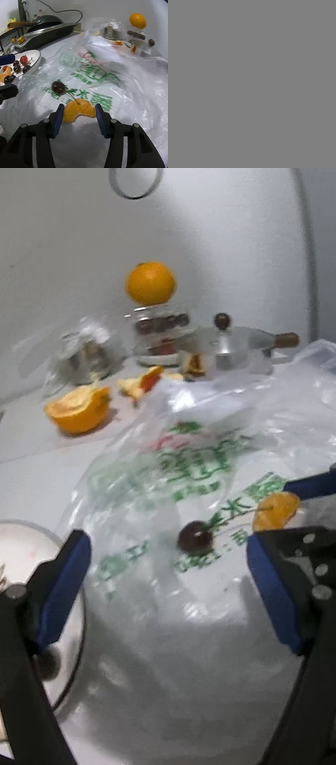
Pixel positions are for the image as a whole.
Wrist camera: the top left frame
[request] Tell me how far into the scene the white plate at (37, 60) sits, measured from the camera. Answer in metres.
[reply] The depth is 0.179 m.
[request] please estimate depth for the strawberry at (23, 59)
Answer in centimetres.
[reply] Looks like 20.0 cm.
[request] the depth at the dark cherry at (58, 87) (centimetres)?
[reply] Depth: 14.3 cm.
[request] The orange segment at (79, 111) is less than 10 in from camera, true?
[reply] Yes
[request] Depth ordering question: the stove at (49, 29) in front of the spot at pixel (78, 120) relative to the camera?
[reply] No
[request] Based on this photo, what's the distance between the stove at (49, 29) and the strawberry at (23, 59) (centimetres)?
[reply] Looks like 20.0 cm.
